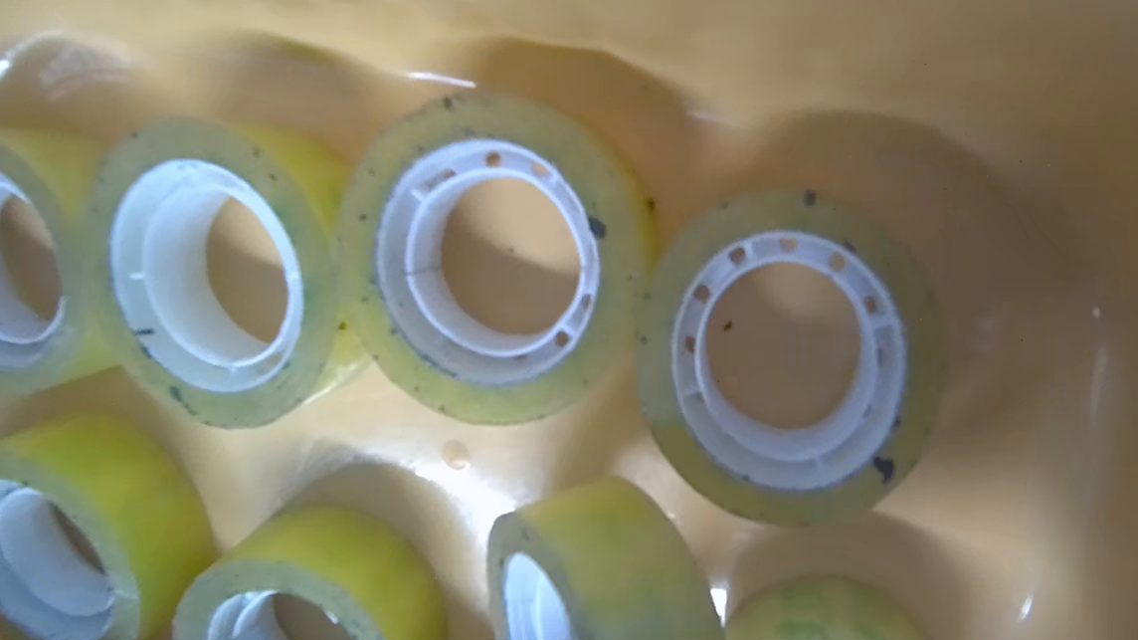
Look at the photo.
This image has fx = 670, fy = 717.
- which way does the tape at pixel (483,375) need to move to get to the yellowish roll at pixel (86,471)? left or right?
= left
- Quick check: is the tape at pixel (483,375) narrow enough for fingers that open to 2.3 cm?
= No
